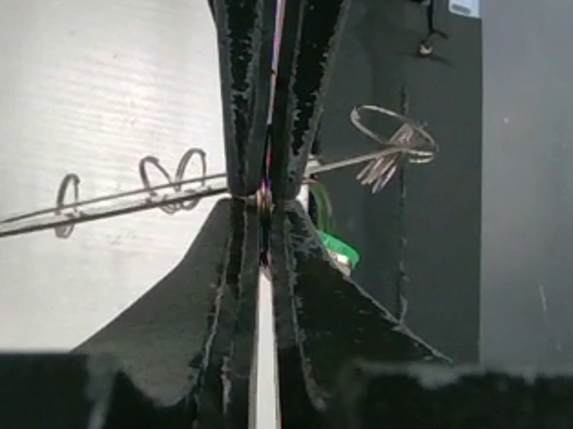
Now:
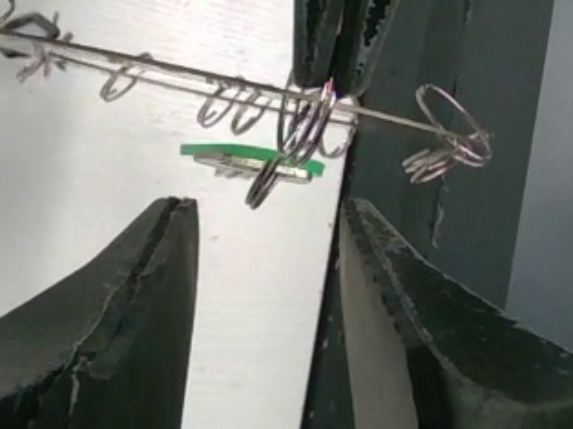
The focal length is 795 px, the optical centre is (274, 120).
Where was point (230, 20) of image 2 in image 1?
[178, 134]
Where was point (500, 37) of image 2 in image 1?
[438, 124]
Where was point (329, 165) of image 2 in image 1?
hidden
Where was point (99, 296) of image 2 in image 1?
on the gripper
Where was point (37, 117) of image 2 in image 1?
out of view
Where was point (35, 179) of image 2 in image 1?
out of view
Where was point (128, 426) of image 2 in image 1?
on the gripper
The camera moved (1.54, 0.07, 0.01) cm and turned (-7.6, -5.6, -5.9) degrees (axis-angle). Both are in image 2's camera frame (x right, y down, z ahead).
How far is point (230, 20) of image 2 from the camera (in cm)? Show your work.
Match in image 1: (178, 134)
Lens distortion: small
Without the rotation = (178, 134) rotated by (7.6, 5.6, 5.9) degrees = (260, 23)
Disparity in x = 260 - 230 = 30 px
Pixels from centre = 260 - 274 = -14 px
Depth = (focal length × move right - pixels from centre × move ahead) / disparity = (795 × 1.54 - (-14) × 0.01) / 30 = (1224.3 - (-0.14)) / 30 = 1224.44 / 30 = 40.8 cm
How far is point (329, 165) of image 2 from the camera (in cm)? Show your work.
Match in image 1: hidden, so can't triangulate
Depth ≈ 43.8 cm
